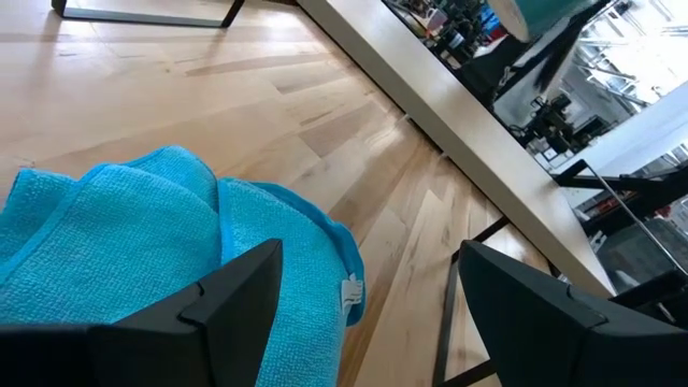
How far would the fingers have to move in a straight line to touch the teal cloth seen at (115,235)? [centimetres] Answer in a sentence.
The straight-line distance between the gripper tips and the teal cloth seen at (115,235) is 14.4 cm.
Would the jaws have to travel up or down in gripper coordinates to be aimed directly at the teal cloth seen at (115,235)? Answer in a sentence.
In the gripper's own frame, the vertical direction toward the teal cloth seen at (115,235) is down.
